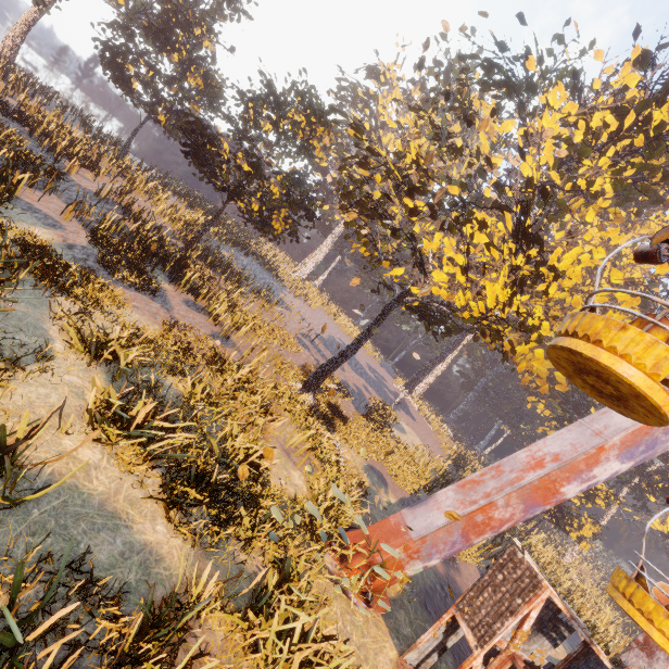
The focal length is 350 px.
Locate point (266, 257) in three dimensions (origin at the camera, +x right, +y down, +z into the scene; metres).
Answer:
(-7.73, -8.65, 39.43)

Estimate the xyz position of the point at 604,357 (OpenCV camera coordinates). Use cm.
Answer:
(324, 28, 422)

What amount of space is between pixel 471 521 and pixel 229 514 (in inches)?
254

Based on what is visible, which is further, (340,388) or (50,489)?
(340,388)

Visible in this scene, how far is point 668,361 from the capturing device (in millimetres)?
3919

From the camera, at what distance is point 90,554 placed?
5.03m

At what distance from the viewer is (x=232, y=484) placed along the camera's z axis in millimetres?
8272

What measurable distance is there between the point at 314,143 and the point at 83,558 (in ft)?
67.4

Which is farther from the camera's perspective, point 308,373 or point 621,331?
point 308,373

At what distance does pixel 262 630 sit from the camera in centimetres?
579

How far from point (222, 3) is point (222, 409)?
33925 millimetres

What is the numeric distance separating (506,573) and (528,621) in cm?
86

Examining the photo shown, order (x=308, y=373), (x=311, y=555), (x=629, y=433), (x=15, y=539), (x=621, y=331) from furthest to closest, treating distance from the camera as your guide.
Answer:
(x=308, y=373) > (x=629, y=433) > (x=311, y=555) > (x=15, y=539) > (x=621, y=331)

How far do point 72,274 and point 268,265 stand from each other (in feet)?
84.2

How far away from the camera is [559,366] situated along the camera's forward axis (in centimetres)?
535

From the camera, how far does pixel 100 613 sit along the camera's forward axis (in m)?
4.56

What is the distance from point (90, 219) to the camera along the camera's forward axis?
51.7ft

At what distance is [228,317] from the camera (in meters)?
17.2

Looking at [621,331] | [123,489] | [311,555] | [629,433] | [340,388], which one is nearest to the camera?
[621,331]

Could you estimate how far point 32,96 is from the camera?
25.5 metres

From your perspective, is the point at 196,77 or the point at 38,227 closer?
the point at 38,227

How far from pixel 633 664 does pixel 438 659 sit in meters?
11.4

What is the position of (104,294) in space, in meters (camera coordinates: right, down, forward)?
(-7.45, -1.28, 11.19)
